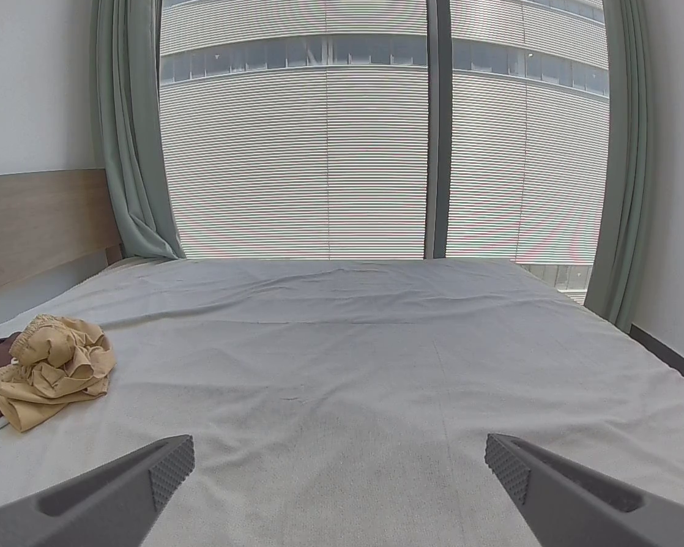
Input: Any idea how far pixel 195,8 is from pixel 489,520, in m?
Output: 2.09
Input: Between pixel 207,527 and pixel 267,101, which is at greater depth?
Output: pixel 267,101
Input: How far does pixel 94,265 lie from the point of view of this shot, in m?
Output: 1.26
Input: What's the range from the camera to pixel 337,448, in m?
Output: 0.41
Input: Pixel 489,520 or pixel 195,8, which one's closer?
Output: pixel 489,520
